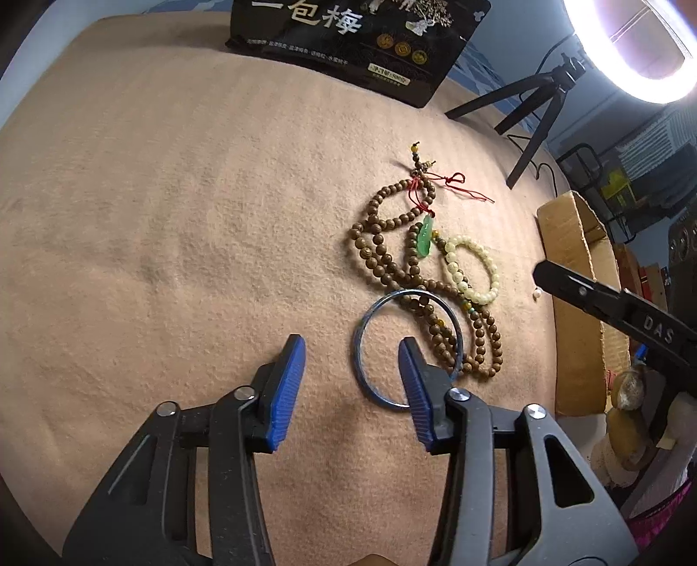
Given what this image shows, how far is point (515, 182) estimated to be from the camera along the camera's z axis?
0.286 meters

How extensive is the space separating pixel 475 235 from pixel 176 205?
0.736 feet

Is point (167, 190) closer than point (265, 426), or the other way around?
point (265, 426)

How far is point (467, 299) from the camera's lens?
18.0cm

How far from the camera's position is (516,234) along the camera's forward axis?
0.246 meters

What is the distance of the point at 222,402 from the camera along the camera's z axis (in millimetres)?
70

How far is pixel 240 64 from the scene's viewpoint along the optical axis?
0.594ft

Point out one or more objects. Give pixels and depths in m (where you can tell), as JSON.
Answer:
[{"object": "blue bangle", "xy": [370, 322]}, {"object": "tan blanket", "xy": [174, 218], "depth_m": 0.124}, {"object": "brown bead necklace", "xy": [384, 261]}]

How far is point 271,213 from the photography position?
0.484 ft

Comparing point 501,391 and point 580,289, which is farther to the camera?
point 501,391

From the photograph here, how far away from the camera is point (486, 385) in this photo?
0.166 metres

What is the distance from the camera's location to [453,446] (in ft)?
0.197

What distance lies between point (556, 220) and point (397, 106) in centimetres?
22.6

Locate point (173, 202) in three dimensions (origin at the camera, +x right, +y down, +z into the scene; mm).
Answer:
(-101, -41, 126)

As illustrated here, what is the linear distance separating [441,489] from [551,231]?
29.4cm

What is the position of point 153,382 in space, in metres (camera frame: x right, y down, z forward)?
(-0.094, 0.052, 0.095)

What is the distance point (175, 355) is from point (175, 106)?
0.584ft

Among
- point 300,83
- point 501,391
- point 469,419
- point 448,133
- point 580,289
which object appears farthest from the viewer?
point 448,133
